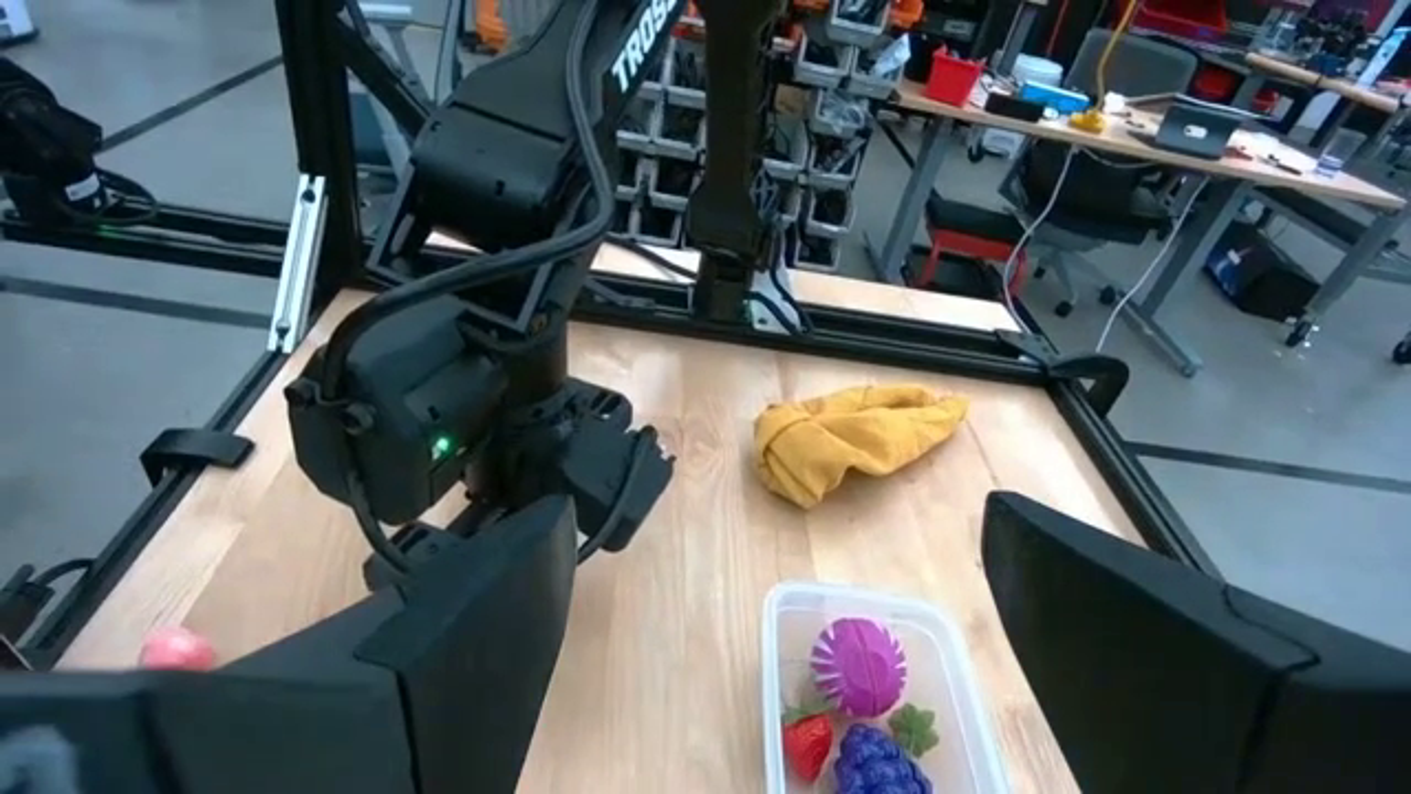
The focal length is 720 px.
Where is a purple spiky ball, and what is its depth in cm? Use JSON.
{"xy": [860, 660], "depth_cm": 40.2}
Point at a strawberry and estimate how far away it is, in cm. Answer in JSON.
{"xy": [805, 717], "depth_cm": 39.6}
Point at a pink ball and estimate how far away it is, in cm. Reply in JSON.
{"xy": [179, 649], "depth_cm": 35.0}
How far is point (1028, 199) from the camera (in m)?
2.663
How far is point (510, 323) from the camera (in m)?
0.281
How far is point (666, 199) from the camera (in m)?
2.171
